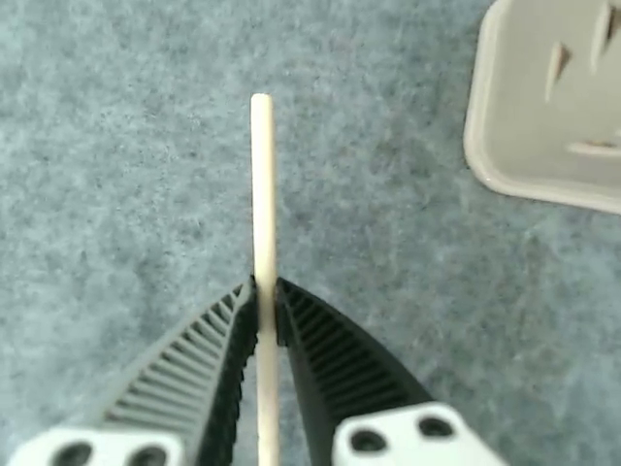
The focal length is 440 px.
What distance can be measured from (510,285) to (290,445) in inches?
3.55

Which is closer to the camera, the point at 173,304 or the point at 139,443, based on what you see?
the point at 139,443

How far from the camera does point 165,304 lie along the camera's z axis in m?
0.144

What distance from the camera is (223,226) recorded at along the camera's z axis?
0.148 metres

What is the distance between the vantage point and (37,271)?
0.144 m

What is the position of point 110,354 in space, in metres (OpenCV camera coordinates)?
(-0.064, 0.039, 0.142)

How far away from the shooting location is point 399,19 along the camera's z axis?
0.159 m

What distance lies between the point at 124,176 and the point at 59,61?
0.047m

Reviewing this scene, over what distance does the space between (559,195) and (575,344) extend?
50 mm

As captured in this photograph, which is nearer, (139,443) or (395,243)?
(139,443)

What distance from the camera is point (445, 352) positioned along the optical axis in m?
0.146

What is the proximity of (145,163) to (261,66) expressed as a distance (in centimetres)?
5.3

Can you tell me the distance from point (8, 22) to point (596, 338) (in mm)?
232

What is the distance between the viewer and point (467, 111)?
155 mm

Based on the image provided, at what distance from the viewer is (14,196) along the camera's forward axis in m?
0.147

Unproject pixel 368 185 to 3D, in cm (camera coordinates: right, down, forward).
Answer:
(2.1, -1.7, 15.2)

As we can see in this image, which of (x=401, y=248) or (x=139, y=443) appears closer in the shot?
(x=139, y=443)

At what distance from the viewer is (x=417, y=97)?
0.156 metres

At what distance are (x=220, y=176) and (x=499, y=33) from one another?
0.106 meters

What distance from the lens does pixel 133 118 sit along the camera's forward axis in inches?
5.96

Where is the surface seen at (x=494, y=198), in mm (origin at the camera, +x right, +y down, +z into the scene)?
(64, -13, 152)
